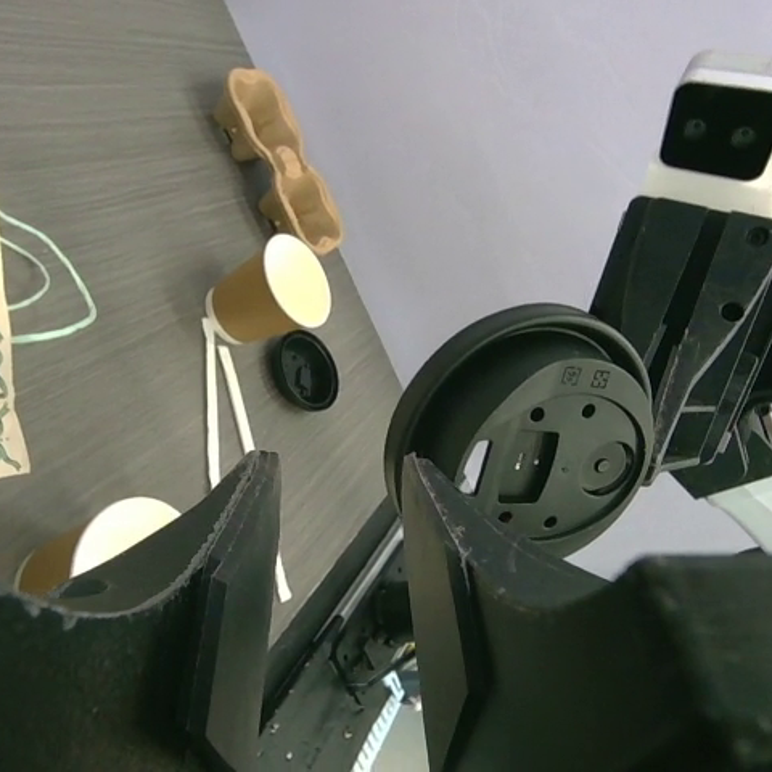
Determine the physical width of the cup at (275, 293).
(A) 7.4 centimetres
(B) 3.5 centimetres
A
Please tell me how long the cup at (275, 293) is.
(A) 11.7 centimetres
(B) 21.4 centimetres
A
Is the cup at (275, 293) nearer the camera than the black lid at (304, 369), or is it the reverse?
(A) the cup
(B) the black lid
A
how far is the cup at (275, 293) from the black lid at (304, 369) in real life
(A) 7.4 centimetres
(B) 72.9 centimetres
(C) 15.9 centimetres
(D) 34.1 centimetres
C
